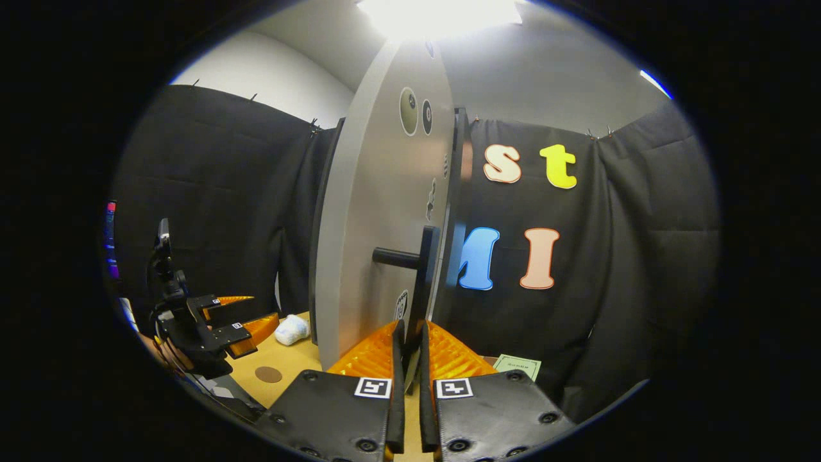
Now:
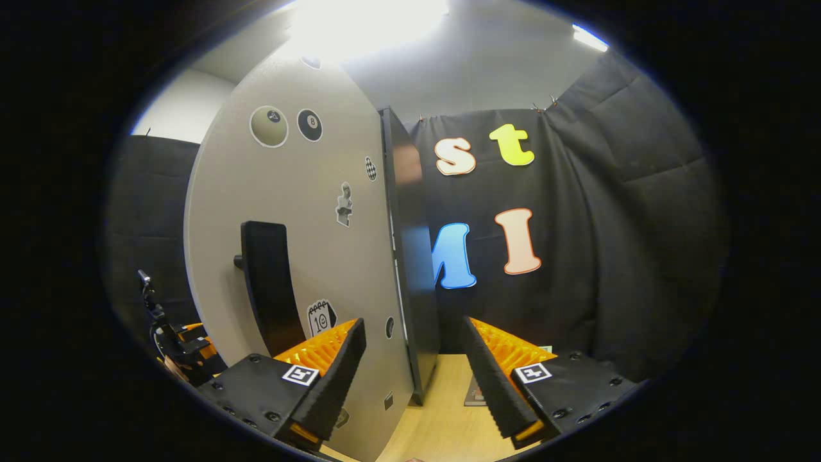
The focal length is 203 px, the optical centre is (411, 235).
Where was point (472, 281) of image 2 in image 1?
[488, 285]
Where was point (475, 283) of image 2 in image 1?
[490, 288]
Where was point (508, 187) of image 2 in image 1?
[545, 206]
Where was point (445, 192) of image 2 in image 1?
[485, 196]
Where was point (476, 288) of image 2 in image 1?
[489, 293]
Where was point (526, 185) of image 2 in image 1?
[561, 208]
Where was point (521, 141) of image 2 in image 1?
[568, 164]
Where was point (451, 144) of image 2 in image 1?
[502, 151]
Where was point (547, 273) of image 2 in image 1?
[556, 293]
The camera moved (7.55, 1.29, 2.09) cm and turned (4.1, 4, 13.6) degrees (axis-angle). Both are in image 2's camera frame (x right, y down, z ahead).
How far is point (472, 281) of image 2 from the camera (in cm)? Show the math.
Match in image 1: (488, 285)
Lens distortion: too large to triangulate
Depth by eye: about 77.7 cm
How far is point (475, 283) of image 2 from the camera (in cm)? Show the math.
Match in image 1: (490, 288)
Lens distortion: too large to triangulate
Depth by eye: about 78.6 cm
